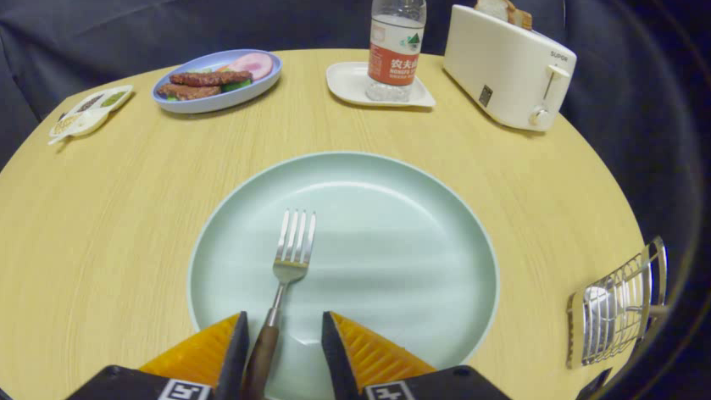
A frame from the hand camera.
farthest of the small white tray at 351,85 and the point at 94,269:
the small white tray at 351,85
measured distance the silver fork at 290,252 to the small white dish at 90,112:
46.3 cm
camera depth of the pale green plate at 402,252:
20.1 cm
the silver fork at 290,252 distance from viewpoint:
18.5 cm
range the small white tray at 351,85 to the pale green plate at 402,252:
29.8 cm
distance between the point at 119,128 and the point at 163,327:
34.1 cm
